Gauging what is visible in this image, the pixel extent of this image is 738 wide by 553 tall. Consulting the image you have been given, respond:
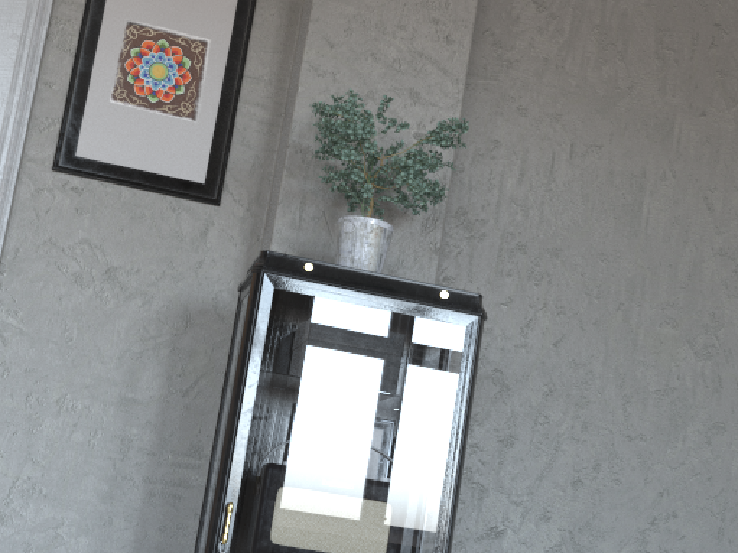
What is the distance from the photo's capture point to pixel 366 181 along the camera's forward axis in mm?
3370

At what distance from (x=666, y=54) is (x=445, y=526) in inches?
71.7

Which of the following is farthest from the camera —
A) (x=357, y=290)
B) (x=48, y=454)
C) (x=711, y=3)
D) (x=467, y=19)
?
(x=711, y=3)

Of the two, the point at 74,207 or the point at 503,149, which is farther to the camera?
the point at 503,149

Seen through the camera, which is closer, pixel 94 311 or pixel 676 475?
pixel 94 311

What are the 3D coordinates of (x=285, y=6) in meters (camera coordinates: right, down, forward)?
(-0.24, -0.78, 3.77)

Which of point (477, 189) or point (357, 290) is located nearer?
point (357, 290)

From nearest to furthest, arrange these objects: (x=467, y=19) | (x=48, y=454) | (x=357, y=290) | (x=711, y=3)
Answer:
1. (x=357, y=290)
2. (x=48, y=454)
3. (x=467, y=19)
4. (x=711, y=3)

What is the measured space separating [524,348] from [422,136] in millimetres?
697

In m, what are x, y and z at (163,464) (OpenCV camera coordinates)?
(-0.55, 0.51, 3.47)

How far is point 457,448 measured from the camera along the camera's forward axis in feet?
9.89

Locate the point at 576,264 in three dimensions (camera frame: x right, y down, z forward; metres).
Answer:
(0.63, -0.03, 3.84)

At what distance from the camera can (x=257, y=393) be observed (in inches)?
115

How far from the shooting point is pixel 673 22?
4054 millimetres

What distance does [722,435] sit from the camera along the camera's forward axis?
12.6 ft

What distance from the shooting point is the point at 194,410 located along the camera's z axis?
3510 mm

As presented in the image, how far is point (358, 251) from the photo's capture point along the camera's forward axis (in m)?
3.14

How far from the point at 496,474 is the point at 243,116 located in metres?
1.25

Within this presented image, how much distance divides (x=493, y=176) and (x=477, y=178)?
50mm

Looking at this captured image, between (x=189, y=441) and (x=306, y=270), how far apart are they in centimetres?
75

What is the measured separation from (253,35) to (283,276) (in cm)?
102

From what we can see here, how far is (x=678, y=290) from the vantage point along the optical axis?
3.90 m

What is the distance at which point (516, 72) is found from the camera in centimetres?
390
